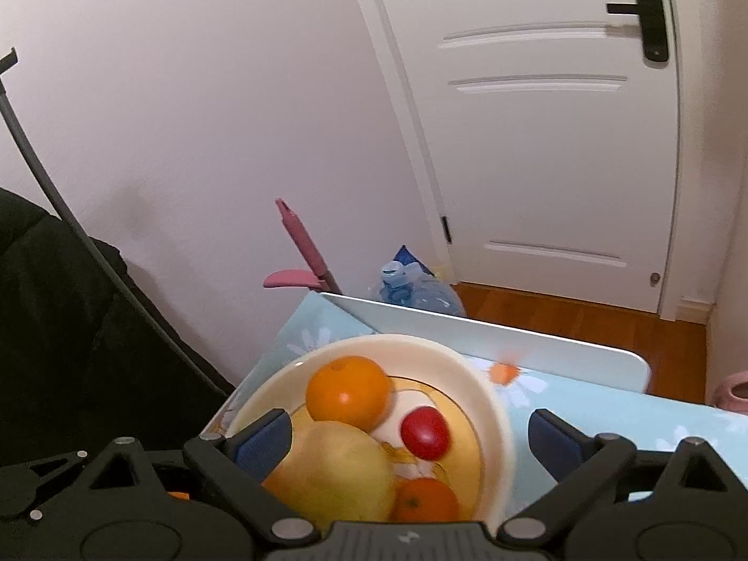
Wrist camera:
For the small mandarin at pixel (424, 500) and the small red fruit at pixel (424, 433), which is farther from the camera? The small red fruit
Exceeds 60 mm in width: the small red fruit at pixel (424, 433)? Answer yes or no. No
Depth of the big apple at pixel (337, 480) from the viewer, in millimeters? Approximately 172 mm
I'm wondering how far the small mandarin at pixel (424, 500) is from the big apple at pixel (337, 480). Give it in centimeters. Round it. Approximately 5 cm
